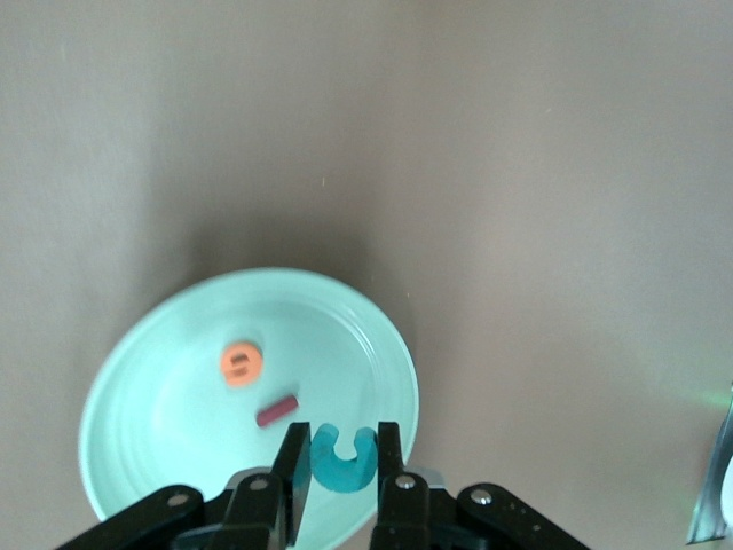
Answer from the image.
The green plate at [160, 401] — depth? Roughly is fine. About 26 cm
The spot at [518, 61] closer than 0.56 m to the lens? Yes
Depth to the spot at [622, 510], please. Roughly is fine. About 44 cm
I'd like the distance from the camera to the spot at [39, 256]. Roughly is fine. About 23 cm
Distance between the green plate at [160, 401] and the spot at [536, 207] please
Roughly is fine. About 29 cm
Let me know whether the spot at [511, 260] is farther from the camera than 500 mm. No
